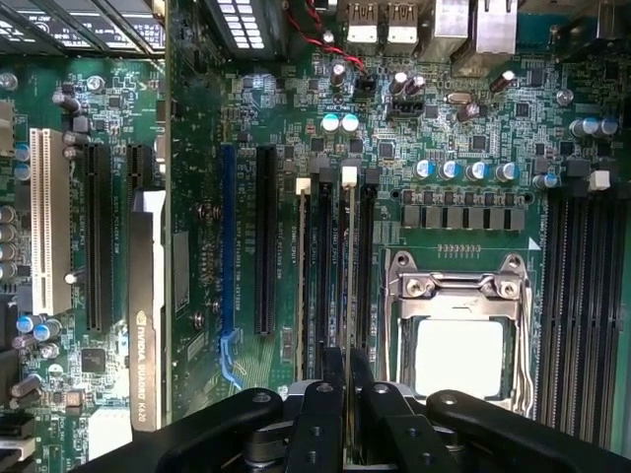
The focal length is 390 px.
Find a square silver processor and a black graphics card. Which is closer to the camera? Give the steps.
Square silver processor: pixel (458, 355), depth ≈ 18.9 cm
Black graphics card: pixel (149, 315), depth ≈ 12.3 cm
Comparison: 12.3 < 18.9
Closer to the camera: black graphics card
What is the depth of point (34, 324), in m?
0.185
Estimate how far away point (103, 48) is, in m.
0.179
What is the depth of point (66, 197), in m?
0.184
